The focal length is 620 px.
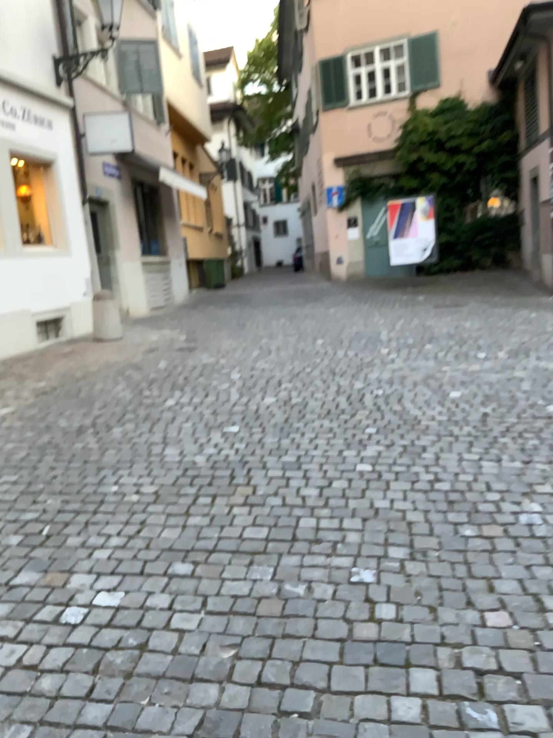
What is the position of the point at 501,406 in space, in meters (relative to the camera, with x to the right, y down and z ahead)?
(1.57, 0.32, 4.31)

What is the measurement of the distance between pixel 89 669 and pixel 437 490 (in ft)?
5.96

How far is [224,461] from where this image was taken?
11.6 feet

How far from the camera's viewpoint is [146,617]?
2.15 metres

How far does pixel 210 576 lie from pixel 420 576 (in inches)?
31.3

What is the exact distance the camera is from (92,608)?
2217mm

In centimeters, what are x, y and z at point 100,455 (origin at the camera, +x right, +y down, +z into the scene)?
(-105, 57, 372)

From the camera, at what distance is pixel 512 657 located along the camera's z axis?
1881mm

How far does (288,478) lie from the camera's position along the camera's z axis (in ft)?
10.7

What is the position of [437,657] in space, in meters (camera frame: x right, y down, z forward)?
(0.49, 0.90, 1.88)

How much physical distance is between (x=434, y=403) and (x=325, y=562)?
227cm

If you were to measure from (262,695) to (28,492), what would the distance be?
76.7 inches

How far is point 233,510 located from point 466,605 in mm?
1175

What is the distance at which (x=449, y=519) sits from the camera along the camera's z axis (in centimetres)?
277

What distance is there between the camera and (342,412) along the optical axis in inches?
171

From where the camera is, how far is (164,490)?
319cm

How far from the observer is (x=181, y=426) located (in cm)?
420

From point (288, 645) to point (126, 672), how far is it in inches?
19.8
